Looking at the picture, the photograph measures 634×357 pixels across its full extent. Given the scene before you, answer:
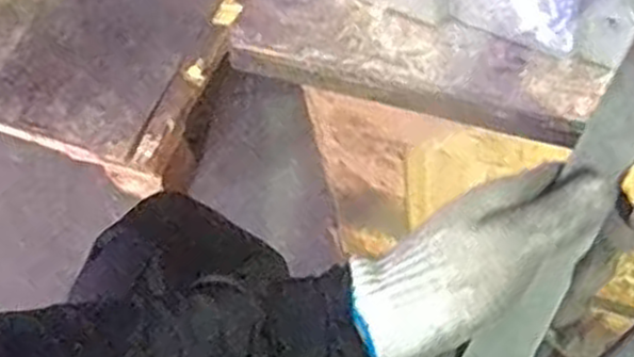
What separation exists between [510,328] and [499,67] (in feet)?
0.906

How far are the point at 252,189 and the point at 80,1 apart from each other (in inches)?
15.79

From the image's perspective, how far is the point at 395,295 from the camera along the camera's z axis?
36.2 centimetres

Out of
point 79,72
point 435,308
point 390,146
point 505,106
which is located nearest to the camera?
point 435,308

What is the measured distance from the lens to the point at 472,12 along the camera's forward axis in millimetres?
612

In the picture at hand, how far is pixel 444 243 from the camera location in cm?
36.1

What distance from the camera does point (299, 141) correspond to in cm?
125.6

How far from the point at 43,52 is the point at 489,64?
0.860 metres

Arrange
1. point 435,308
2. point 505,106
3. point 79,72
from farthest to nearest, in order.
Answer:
1. point 79,72
2. point 505,106
3. point 435,308

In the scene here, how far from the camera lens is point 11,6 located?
1.355 m

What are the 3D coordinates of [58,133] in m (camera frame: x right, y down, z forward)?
(-0.354, -0.062, 1.185)

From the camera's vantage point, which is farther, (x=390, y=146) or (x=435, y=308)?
(x=390, y=146)

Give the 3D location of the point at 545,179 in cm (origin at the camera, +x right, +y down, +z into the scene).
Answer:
(10.9, 0.0, 38.8)

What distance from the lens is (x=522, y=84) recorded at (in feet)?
1.940

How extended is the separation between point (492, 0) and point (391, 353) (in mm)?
317

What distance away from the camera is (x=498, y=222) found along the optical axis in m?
0.360

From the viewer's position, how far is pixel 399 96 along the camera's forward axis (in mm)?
618

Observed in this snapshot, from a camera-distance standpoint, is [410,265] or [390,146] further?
[390,146]

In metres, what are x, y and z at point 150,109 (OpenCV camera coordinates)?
(-0.227, -0.096, 1.175)

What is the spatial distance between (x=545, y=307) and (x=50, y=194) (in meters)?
1.038

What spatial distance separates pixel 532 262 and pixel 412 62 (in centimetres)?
29.6

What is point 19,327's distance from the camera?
1.253ft

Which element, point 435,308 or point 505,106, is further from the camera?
point 505,106
